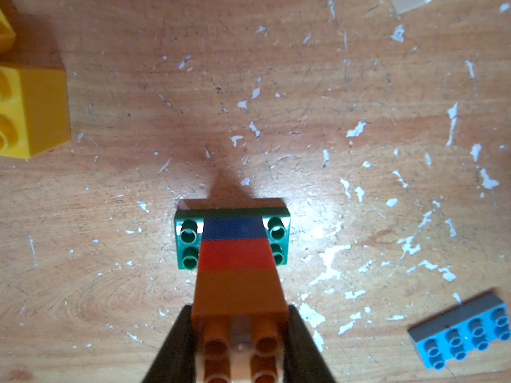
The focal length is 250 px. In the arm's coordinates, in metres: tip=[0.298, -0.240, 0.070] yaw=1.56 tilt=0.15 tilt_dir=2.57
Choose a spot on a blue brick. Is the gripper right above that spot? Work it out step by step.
Blue brick: pixel (465, 330)
Spot straight below the gripper: (236, 316)
Gap right in the picture ≈ 0.166 m
Gap up in the picture ≈ -0.075 m
Picture right, in the arm's axes = (cos(yaw), sin(yaw)) = (cos(1.56), sin(1.56)) = (0.011, 1.000)
Picture up, in the arm's axes = (-sin(yaw), cos(yaw)) = (-1.000, 0.011)
Move = gap right × picture right + gap up × picture up = 0.166 × (0.011, 1.000) + (-0.075) × (-1.000, 0.011) = (0.077, 0.165) m
Target = tip + move = (0.298, -0.240) + (0.077, 0.165) = (0.375, -0.075) m
Length of the move = √(0.077² + 0.165²) = 0.182 m
Lined up (within 0.02 m)? 0.182 ≥ 0.02, so no
